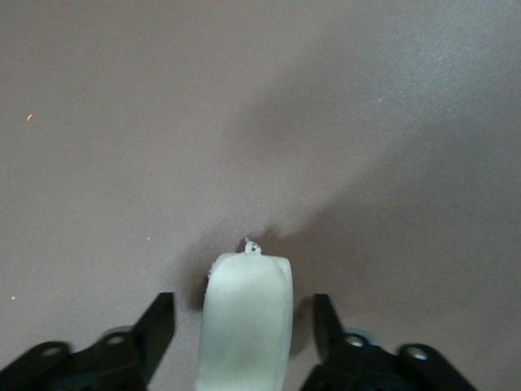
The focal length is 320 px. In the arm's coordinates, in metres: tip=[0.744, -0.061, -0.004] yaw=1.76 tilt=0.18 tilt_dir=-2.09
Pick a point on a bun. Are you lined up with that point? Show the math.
Bun: pixel (247, 321)
Where the gripper would land: (243, 318)
Gap right in the picture ≈ 0.011 m
Gap up in the picture ≈ 0.014 m
Picture right, in the arm's axes = (cos(yaw), sin(yaw)) = (cos(1.76), sin(1.76)) = (-0.188, 0.982)
Picture up, in the arm's axes = (-sin(yaw), cos(yaw)) = (-0.982, -0.188)
Move = gap right · picture right + gap up · picture up = 0.011 · (-0.188, 0.982) + 0.014 · (-0.982, -0.188) = (-0.016, 0.008) m
Goal = tip + move = (0.744, -0.061) + (-0.016, 0.008) = (0.728, -0.053) m
Length of the move = √((-0.016)² + 0.008²) = 0.018 m
Lined up (within 0.02 m)? 0.018 < 0.02, so yes
